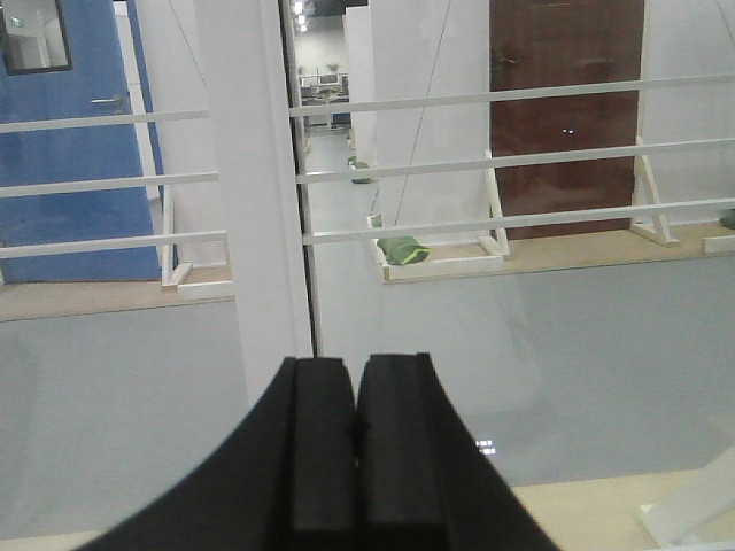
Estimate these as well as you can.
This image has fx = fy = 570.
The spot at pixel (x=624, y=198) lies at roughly 613 mm from the camera.
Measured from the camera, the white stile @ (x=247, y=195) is 570 mm away.
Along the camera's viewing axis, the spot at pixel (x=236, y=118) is 550 mm out.
